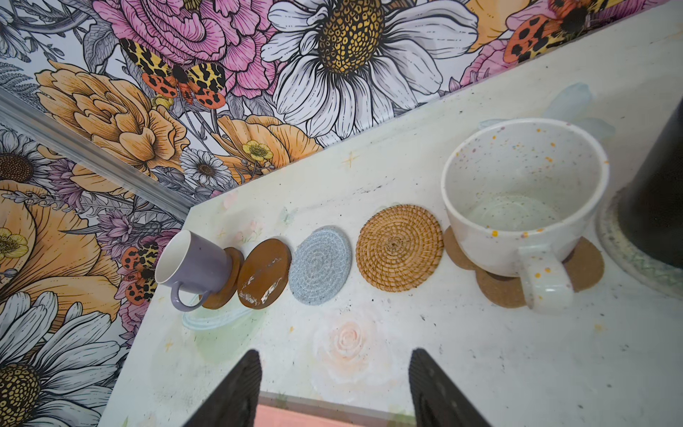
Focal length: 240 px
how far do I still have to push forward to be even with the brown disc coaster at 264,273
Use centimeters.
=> 24.9 centimeters
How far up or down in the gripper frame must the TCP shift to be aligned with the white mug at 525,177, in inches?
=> 1.1 inches up
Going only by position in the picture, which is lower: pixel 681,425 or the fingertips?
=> pixel 681,425
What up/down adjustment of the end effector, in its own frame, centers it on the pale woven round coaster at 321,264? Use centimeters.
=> 10.9 centimeters down
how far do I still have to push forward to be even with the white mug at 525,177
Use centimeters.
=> 14.3 centimeters
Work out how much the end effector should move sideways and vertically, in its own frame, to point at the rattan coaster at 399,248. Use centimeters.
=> 8.1 centimeters right, then 6.4 centimeters down
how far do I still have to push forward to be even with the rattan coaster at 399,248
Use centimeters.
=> 18.2 centimeters
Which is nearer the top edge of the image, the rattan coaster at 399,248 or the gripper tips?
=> the rattan coaster at 399,248
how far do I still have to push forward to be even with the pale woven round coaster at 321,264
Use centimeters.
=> 21.5 centimeters
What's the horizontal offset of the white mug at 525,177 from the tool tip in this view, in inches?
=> 6.7 inches right
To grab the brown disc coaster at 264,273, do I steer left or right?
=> left
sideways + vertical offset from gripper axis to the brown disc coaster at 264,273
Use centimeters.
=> 10.8 centimeters left, then 14.8 centimeters down
